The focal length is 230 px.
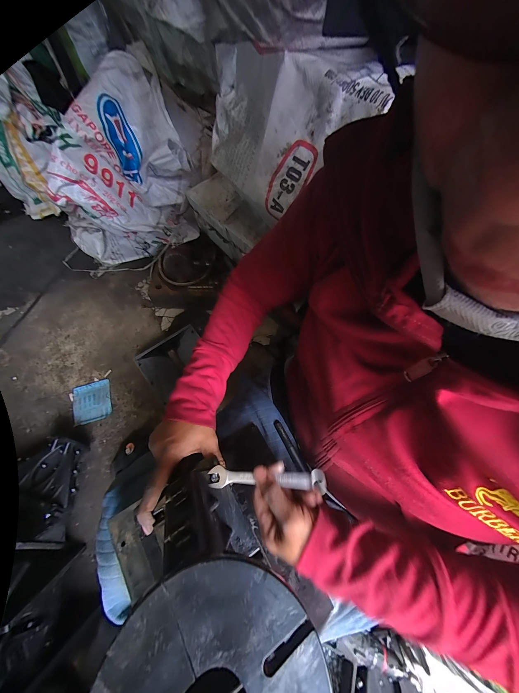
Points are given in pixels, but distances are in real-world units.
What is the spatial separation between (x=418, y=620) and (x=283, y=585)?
166mm

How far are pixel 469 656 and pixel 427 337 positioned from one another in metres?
0.269

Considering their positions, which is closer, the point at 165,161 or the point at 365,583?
the point at 365,583

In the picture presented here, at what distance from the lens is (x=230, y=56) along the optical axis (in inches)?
18.18

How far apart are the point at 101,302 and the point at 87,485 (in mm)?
687

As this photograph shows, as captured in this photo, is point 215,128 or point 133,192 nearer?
point 215,128

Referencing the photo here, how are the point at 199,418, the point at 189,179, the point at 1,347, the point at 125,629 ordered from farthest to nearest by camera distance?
the point at 1,347 → the point at 189,179 → the point at 199,418 → the point at 125,629

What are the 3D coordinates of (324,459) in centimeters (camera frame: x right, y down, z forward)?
(8.9, 15.4, 31.8)

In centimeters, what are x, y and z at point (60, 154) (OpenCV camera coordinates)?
(-55.5, -53.5, 64.7)

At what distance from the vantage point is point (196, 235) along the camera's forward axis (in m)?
0.931

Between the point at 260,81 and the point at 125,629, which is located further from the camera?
the point at 260,81

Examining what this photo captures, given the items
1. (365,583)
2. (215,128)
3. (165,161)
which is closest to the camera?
(365,583)

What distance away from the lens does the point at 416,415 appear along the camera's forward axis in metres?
0.184

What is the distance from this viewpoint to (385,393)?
0.204 m

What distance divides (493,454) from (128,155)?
1.052 metres

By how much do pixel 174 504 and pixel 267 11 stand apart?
696mm

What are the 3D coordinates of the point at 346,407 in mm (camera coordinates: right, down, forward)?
(81, 56, 216)

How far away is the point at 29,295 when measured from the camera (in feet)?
3.297

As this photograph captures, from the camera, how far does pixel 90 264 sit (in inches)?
42.13

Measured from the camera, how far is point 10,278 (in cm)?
104.5

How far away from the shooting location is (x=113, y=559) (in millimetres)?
298

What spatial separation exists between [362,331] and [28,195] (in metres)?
1.729

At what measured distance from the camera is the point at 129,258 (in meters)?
1.012
